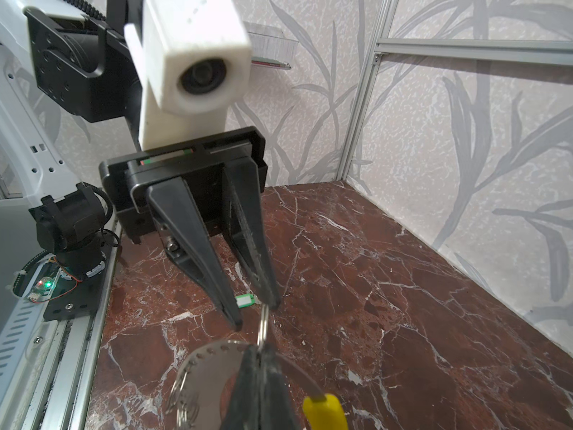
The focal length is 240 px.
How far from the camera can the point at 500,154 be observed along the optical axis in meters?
0.548

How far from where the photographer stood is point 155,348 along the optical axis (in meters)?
0.326

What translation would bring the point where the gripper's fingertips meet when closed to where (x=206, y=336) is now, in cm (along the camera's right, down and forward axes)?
(-11.0, 12.2, 26.2)

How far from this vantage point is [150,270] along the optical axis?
0.434 metres

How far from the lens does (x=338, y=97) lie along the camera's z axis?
0.807 metres

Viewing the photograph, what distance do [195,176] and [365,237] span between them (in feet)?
1.862

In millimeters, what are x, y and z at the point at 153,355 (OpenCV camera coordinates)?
(-189, 185, 318)

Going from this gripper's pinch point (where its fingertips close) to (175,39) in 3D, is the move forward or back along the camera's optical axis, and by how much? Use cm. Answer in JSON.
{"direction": "back", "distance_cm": 2.1}

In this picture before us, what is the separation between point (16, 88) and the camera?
273 mm

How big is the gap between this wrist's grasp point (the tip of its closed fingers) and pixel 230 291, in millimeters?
33

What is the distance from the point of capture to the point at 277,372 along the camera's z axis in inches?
2.98

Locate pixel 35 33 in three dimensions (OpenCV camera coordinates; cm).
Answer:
(-19.1, -13.0, 16.1)

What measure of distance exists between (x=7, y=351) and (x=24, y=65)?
13.66 inches

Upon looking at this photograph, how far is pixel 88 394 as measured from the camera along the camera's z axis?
0.881 ft

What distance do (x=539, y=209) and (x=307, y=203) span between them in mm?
459

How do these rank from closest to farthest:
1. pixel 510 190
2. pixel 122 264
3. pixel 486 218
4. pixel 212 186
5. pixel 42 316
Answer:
pixel 212 186, pixel 42 316, pixel 122 264, pixel 510 190, pixel 486 218

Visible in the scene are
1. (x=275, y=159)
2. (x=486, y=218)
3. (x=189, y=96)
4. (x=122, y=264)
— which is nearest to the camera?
(x=189, y=96)

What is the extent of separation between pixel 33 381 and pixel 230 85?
415 mm

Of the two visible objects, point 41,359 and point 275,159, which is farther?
point 275,159

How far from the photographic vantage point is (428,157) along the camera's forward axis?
2.214ft

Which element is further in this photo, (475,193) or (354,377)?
(475,193)

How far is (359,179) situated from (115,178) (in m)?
0.847

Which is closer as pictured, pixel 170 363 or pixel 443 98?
pixel 170 363

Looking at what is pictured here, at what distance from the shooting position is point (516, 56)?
48.7 centimetres

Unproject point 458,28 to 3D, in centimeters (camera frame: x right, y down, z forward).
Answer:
(37.2, -38.4, 59.0)

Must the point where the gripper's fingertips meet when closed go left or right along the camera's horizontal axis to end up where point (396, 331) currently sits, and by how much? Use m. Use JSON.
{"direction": "right", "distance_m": 0.193}

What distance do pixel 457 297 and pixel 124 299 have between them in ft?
2.032
